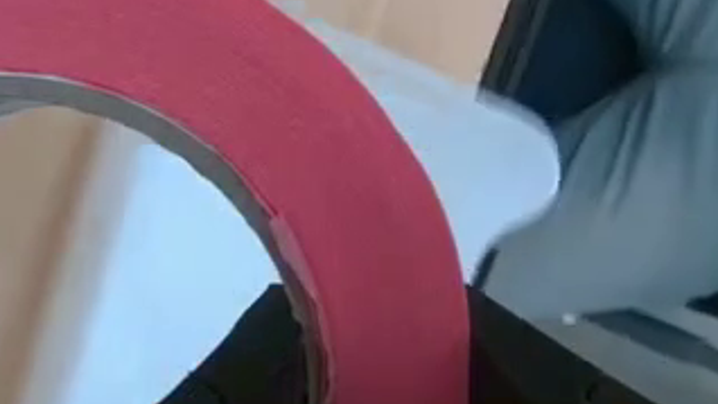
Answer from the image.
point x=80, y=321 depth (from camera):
0.256 meters
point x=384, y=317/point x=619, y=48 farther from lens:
point x=619, y=48
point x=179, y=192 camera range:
0.264 meters
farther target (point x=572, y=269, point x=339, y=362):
point x=572, y=269
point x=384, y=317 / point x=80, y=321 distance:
0.198 meters
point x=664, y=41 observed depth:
0.657 meters
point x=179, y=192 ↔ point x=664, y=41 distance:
0.533 meters
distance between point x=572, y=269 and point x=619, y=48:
0.218 meters
